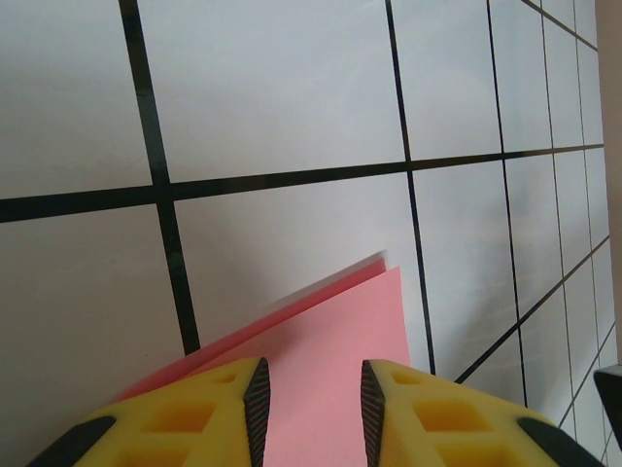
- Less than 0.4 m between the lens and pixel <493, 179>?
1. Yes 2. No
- 1. Yes
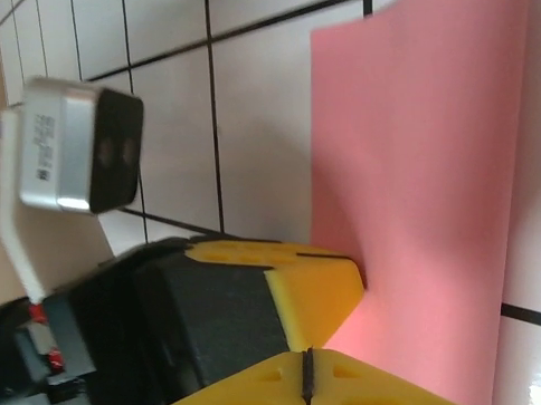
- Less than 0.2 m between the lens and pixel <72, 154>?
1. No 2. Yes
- 2. Yes
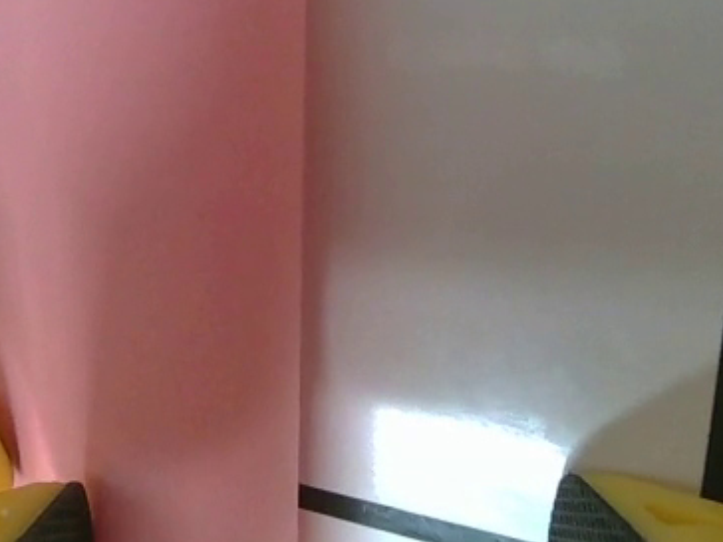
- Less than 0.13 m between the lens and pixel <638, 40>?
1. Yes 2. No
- 1. Yes
